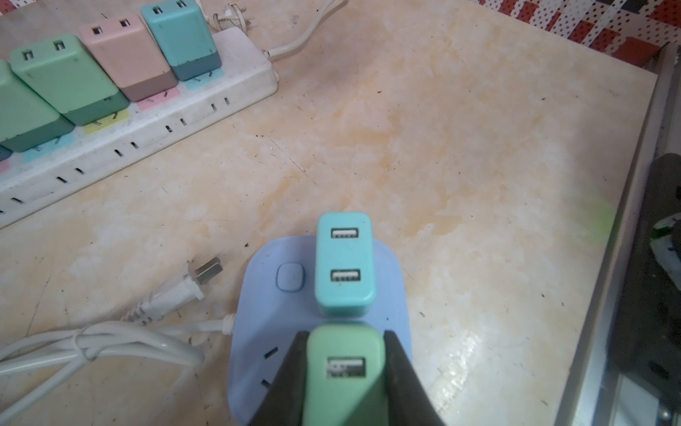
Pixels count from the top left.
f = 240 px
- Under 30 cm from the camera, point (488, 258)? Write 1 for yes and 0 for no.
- 1
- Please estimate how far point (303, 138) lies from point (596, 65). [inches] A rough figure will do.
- They're about 14 in apart.
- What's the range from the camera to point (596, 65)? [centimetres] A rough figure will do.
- 28 cm, roughly.
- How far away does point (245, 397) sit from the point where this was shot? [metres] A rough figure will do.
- Close to 0.12 m.
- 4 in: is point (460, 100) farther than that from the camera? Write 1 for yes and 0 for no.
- 1
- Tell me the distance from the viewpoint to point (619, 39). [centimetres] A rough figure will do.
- I'd say 33 cm.
